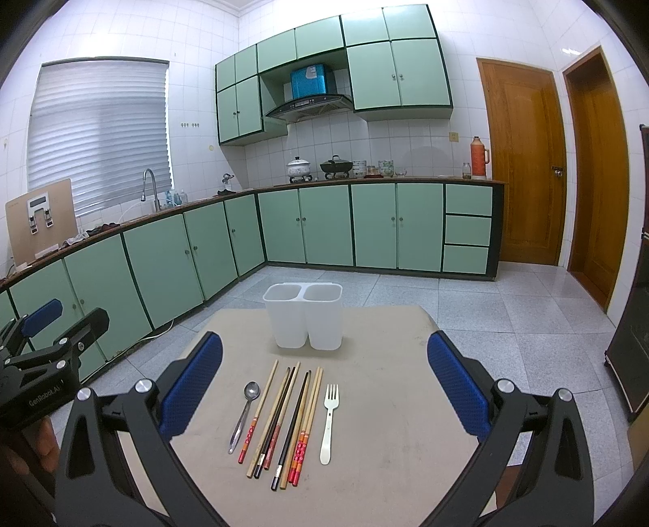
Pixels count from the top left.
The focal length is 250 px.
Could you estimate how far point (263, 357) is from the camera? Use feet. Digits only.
1.6
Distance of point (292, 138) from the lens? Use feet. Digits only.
8.2
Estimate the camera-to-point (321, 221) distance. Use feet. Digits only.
7.0
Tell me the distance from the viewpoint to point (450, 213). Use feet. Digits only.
5.4
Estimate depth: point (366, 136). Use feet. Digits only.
7.1
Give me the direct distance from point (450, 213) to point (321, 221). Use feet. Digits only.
3.5
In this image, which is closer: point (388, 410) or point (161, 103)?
point (388, 410)
